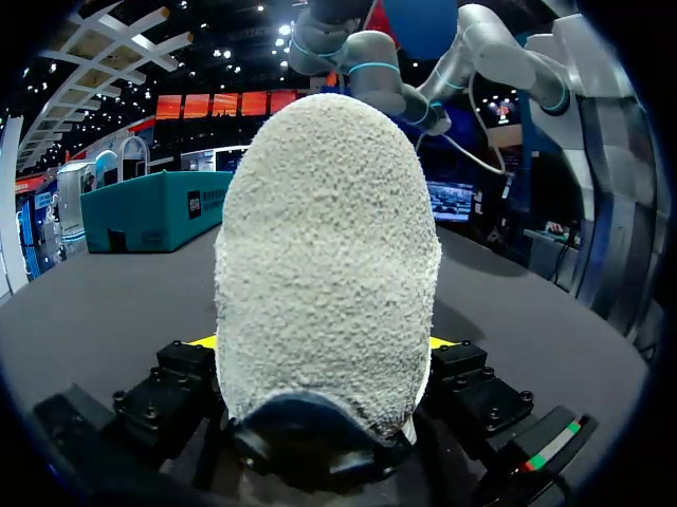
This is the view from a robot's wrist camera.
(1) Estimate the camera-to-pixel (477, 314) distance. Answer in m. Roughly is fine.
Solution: 0.2 meters
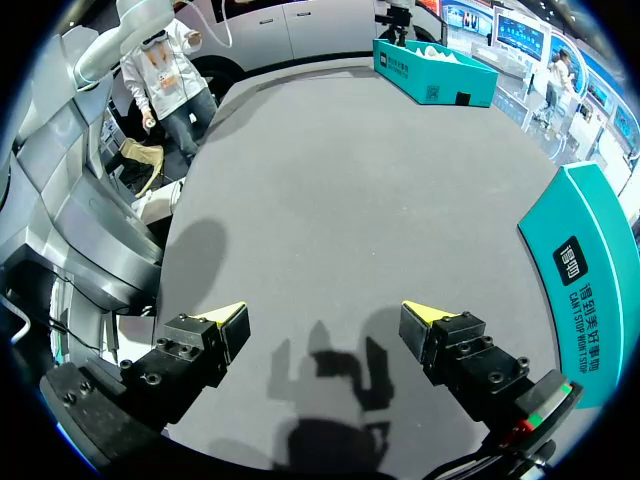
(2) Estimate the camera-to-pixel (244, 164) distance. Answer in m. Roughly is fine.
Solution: 0.4 meters
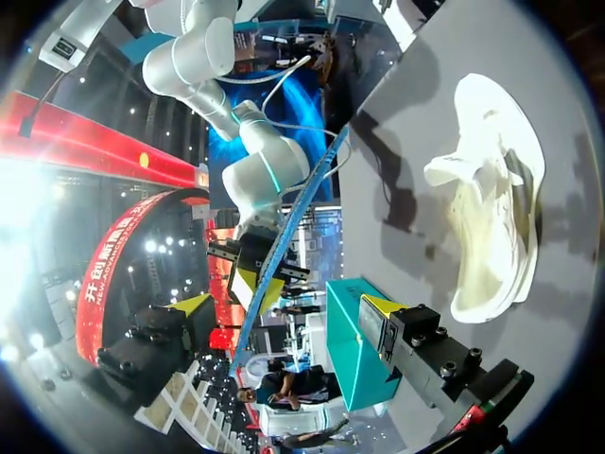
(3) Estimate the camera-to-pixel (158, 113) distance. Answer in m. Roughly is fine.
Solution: 4.0 meters
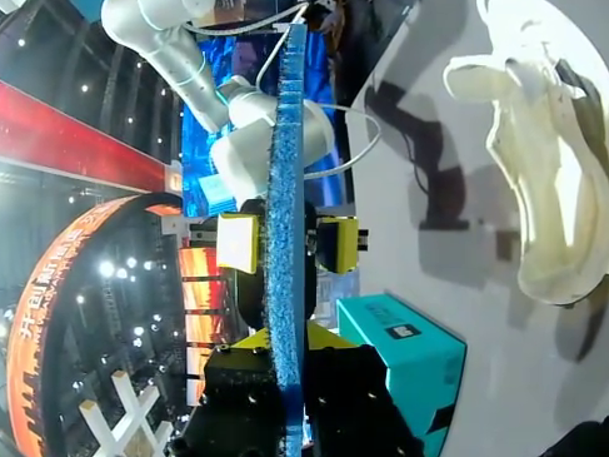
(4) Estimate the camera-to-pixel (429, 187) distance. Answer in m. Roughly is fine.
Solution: 0.4 meters
